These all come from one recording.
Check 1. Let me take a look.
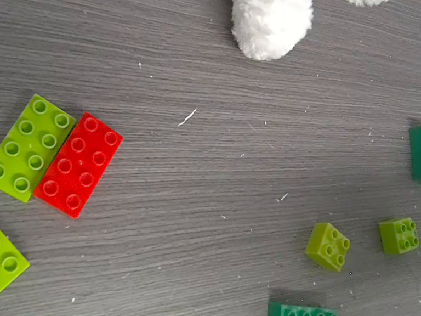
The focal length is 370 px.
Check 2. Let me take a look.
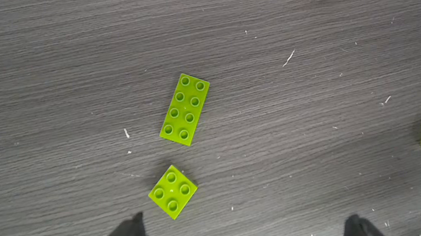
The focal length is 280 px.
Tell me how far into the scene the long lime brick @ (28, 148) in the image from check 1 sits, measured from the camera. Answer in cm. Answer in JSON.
{"result_cm": 24.3}

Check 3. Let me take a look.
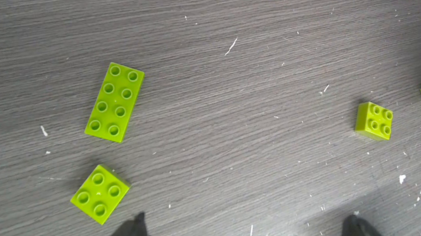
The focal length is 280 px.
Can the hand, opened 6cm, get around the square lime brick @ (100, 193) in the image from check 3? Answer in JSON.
{"result": true}

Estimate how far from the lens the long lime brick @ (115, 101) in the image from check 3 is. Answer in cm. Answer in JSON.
{"result_cm": 25.1}

